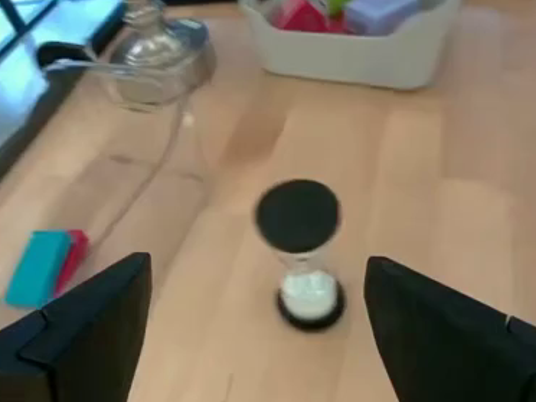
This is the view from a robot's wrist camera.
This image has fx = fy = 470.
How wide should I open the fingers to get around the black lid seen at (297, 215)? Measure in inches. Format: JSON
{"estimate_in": 1.8}
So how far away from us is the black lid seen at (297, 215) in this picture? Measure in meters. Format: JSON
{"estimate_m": 0.251}
